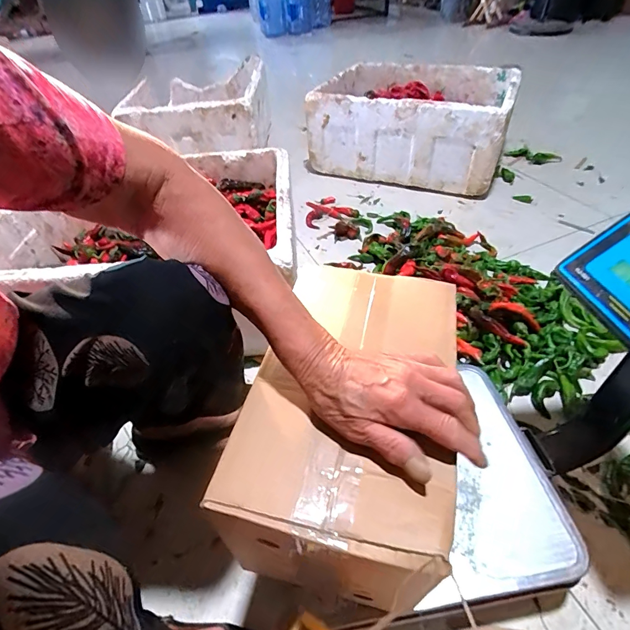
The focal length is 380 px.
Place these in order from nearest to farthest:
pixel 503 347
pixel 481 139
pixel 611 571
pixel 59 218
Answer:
pixel 611 571, pixel 503 347, pixel 59 218, pixel 481 139

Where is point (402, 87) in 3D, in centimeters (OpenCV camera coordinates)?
(28.9, -74.7, 125.9)

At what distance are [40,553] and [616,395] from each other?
24.71 inches

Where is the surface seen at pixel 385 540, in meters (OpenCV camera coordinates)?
(0.047, 0.152, 0.259)

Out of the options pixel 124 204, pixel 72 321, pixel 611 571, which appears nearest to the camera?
pixel 72 321

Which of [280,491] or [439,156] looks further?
[439,156]

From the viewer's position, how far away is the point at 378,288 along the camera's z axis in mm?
446

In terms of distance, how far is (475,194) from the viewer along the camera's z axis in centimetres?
114.8

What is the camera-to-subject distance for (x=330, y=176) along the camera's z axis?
1251mm

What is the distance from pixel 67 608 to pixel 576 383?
0.810 m

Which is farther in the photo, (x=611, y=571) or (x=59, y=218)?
(x=59, y=218)

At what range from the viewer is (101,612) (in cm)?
15.6

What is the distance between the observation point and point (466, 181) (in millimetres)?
1118

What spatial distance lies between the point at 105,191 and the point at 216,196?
86 mm

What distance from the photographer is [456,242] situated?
96.7cm

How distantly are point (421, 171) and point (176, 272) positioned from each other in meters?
1.002

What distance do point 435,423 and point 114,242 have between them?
0.941 metres

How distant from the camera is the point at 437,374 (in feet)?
1.052

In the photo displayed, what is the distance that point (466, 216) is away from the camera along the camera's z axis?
42.38 inches

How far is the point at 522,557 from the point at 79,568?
0.469m

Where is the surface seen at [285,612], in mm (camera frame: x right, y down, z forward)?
(-37, 375, 483)

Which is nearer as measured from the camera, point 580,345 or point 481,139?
point 580,345

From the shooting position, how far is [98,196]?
0.291 metres
